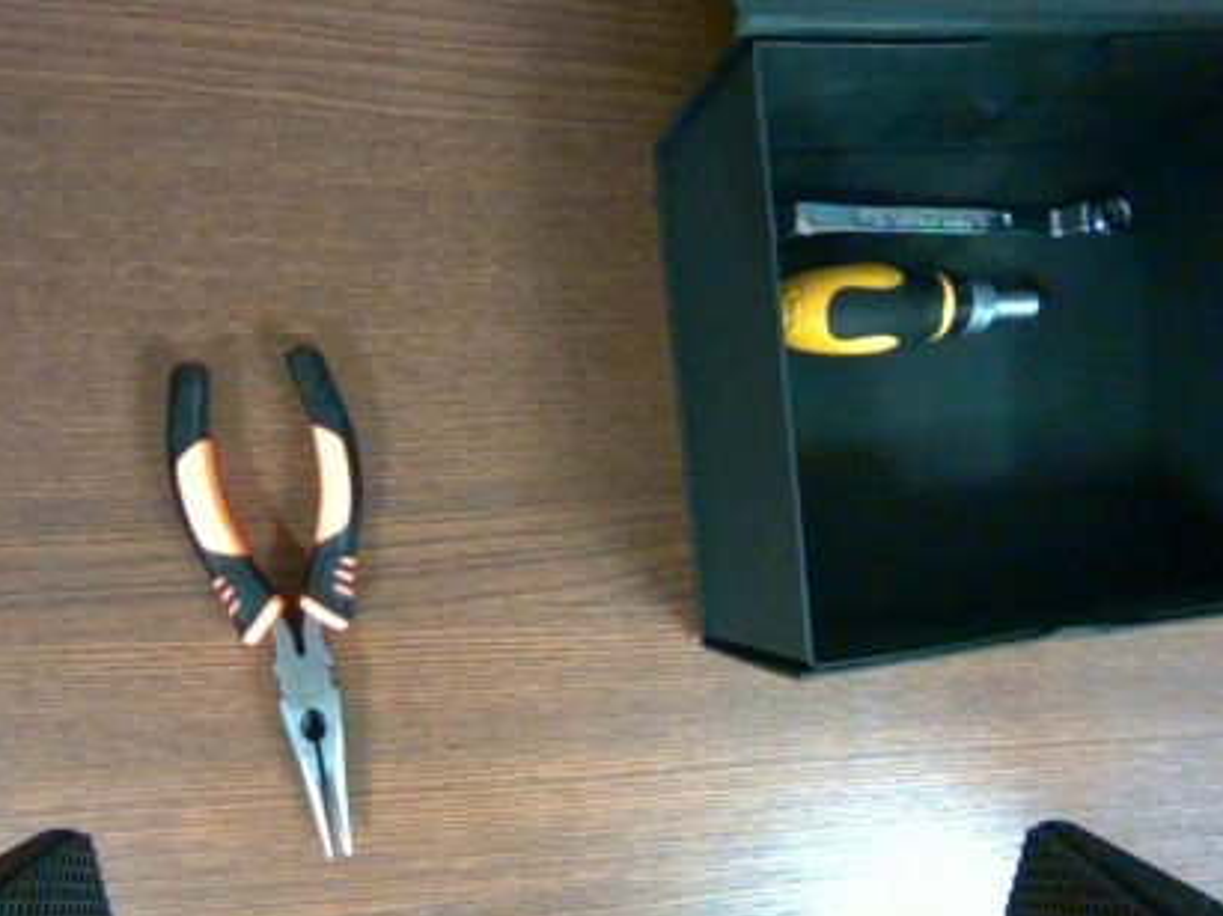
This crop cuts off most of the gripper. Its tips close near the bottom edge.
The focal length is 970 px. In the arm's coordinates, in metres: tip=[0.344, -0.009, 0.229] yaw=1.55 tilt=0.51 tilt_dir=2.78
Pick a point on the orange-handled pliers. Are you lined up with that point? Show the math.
Orange-handled pliers: at (260, 614)
Spot straight below the gripper: (434, 651)
Gap right in the picture ~ -0.055 m
Gap up in the picture ~ 0.014 m
Picture right, in the arm's axes = (cos(yaw), sin(yaw)) = (cos(1.55), sin(1.55)) = (0.021, 1.000)
Picture up, in the arm's axes = (-sin(yaw), cos(yaw)) = (-1.000, 0.021)
Move = gap right * picture right + gap up * picture up = -0.055 * (0.021, 1.000) + 0.014 * (-1.000, 0.021) = (-0.015, -0.055) m
New position = tip + move = (0.344, -0.009) + (-0.015, -0.055) = (0.329, -0.064) m
Distance to move = sqrt((-0.015)**2 + (-0.055)**2) = 0.057 m
Lined up (within 0.02 m)? 0.057 >= 0.02, so no
